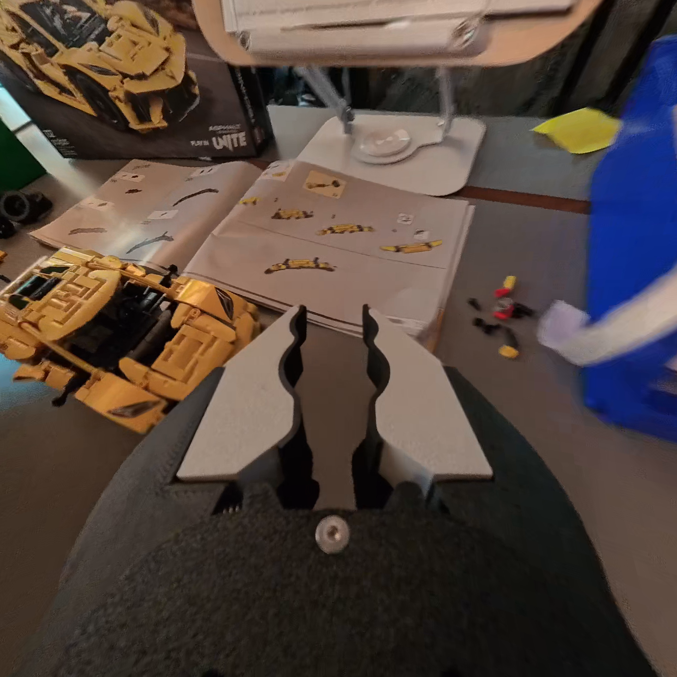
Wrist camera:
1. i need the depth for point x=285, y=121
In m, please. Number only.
0.461
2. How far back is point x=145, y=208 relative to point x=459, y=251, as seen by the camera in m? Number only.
0.109
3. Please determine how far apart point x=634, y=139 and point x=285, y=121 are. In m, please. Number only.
0.444
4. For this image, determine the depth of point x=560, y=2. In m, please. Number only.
0.176
